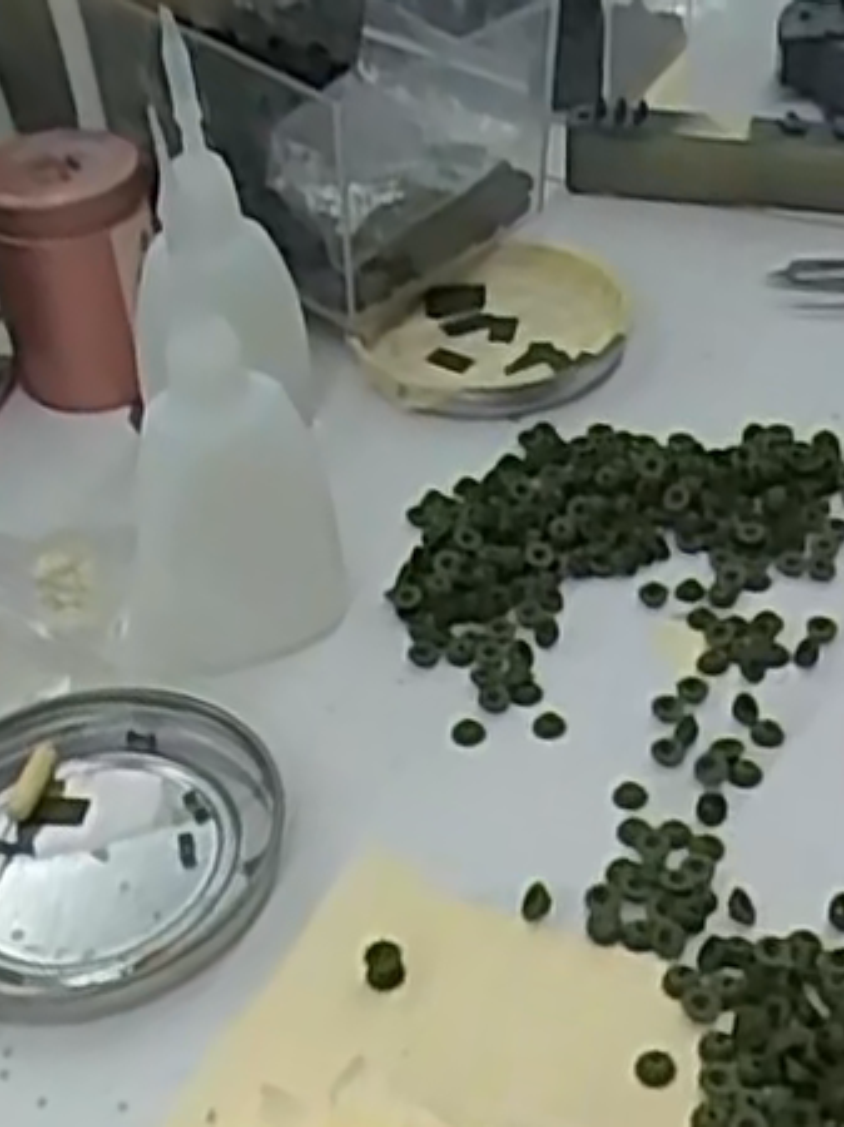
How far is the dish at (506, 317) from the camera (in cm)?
47.8
